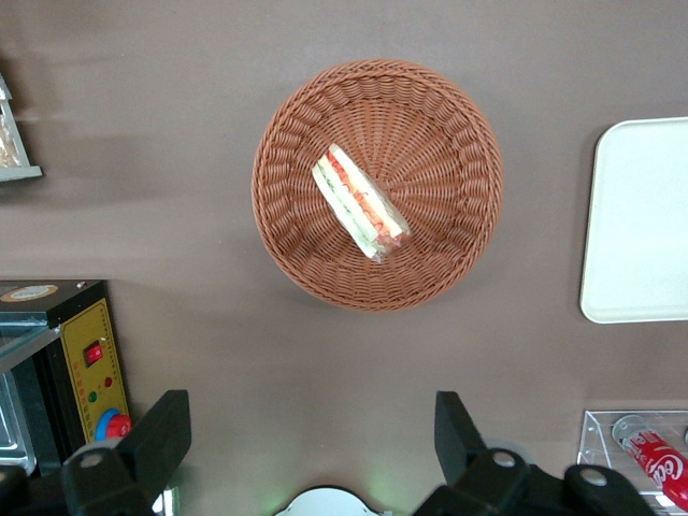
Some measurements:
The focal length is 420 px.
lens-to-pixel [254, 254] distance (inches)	22.5
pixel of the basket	[289, 248]
